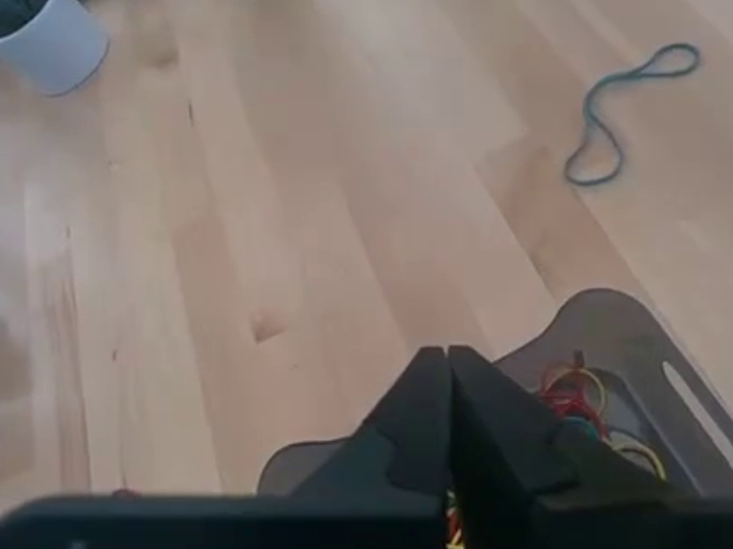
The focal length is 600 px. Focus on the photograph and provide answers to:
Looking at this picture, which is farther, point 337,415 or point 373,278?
point 373,278

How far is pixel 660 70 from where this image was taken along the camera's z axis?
403 millimetres

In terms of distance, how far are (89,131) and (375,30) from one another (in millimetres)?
294

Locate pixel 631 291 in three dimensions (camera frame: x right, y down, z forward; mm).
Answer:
(153, 10, 342)

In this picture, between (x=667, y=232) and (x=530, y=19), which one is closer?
(x=667, y=232)

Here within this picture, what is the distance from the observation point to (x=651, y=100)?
0.396m

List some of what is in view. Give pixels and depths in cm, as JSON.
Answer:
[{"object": "white round cup", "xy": [46, 37], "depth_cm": 58.0}]

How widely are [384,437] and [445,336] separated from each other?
302 millimetres

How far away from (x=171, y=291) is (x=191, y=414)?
0.103 meters

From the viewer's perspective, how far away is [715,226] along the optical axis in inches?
13.50

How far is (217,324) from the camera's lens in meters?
0.428

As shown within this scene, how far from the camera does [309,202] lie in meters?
0.451

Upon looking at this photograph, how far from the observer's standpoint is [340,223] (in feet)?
1.420

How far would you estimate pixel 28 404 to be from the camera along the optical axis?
453 millimetres

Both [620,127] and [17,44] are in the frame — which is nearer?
[620,127]

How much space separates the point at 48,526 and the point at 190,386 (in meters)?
0.397

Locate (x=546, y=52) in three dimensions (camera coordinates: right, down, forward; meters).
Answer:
(0.134, -0.165, 0.443)

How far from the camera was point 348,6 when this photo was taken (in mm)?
541
